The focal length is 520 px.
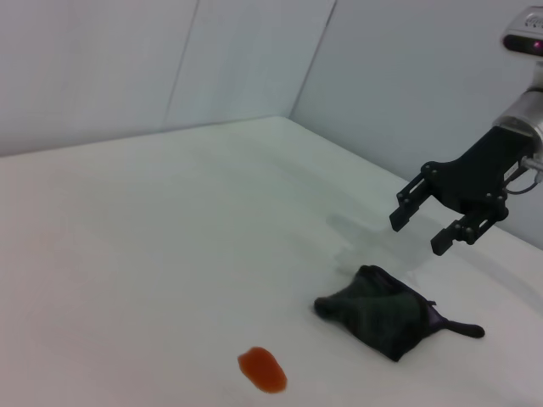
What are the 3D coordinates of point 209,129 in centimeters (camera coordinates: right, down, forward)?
(-8.5, -11.7, 78.6)

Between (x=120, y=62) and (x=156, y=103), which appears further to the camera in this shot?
(x=156, y=103)

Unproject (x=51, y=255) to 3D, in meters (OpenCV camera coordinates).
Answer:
(-0.164, 0.038, 0.398)

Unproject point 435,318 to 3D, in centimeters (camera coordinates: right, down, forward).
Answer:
(16.3, 10.9, 50.2)

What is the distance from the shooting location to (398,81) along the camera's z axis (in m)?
0.93

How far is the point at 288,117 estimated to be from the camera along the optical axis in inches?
40.93

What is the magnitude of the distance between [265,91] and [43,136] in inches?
17.31

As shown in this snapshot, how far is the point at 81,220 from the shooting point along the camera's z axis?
0.45 m

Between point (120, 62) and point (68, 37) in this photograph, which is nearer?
point (68, 37)

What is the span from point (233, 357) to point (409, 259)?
0.33 m

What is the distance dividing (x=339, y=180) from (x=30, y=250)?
508mm

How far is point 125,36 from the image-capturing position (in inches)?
22.32

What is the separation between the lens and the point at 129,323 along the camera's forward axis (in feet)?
1.20

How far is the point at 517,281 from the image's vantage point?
2.307ft

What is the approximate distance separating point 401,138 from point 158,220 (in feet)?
1.91

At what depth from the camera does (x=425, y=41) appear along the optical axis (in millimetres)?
891

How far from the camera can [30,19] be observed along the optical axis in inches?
18.26

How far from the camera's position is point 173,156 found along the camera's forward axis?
0.65 meters

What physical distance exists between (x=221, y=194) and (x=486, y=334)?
32.3cm

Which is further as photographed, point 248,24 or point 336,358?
point 248,24

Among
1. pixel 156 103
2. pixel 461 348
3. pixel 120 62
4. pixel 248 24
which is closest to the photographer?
pixel 461 348

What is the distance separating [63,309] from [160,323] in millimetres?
67

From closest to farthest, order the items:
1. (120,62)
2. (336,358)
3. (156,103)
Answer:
(336,358), (120,62), (156,103)
